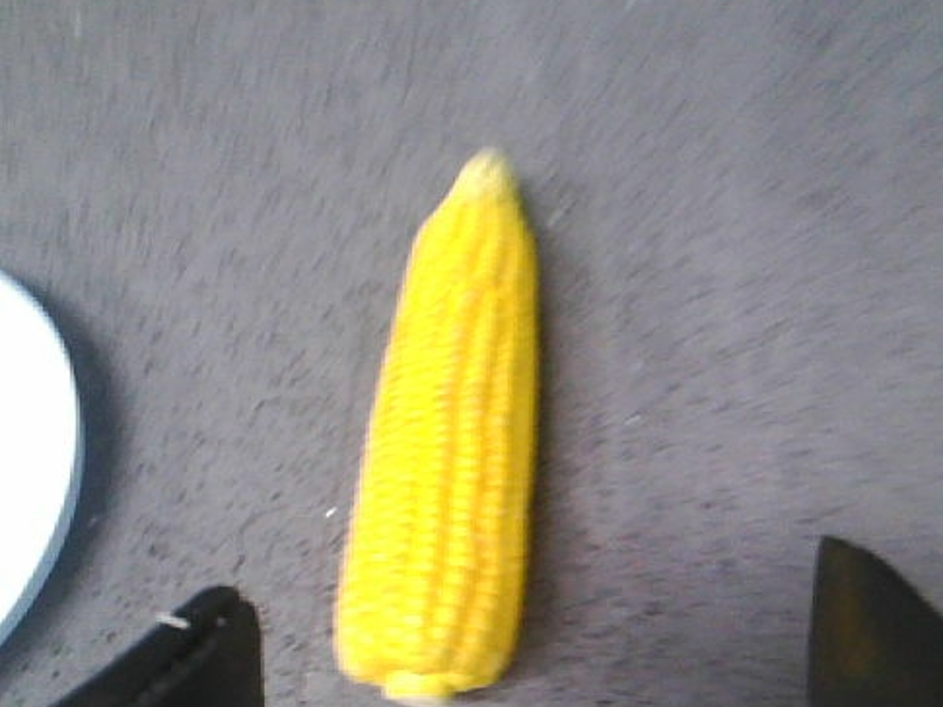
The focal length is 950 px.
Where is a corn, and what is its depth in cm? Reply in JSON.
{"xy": [426, 608], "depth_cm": 24.9}
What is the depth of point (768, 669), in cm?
27.9
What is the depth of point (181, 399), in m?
0.339
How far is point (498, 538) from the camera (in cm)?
26.3
